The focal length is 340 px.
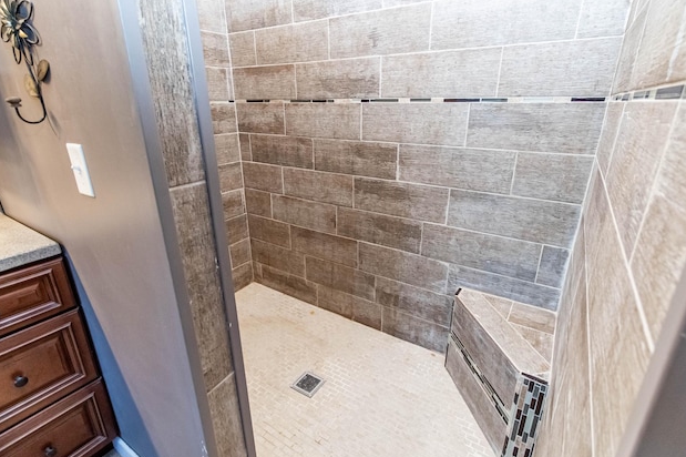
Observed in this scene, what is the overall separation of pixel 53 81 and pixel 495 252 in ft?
5.59

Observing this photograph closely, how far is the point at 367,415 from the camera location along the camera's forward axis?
159cm

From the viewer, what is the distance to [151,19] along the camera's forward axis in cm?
59

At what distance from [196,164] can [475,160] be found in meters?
1.26

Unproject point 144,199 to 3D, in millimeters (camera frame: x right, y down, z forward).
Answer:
(-411, -61, 698)

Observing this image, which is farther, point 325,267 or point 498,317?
point 325,267

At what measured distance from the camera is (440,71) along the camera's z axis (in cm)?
153

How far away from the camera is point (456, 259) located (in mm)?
1751

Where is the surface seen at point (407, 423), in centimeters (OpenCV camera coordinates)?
(29, 89, 155)

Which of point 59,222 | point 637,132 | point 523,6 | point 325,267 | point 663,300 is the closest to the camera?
point 663,300

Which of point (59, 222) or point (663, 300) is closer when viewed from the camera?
point (663, 300)

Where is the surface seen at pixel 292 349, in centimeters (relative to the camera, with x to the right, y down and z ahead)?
(-31, 73, 202)

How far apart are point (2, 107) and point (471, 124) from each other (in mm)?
1711

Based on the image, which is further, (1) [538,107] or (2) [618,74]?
(1) [538,107]

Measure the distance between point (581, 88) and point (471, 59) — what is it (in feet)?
1.42

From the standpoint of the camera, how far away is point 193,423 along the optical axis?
918 mm

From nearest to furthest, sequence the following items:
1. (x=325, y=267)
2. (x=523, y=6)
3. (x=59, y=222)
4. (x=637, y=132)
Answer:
(x=637, y=132), (x=59, y=222), (x=523, y=6), (x=325, y=267)

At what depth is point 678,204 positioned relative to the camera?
32cm

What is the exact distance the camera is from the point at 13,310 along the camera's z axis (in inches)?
41.4

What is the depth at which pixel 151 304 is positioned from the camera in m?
0.84

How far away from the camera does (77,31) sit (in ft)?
2.14

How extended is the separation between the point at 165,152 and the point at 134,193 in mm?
128

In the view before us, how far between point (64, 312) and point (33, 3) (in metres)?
0.94
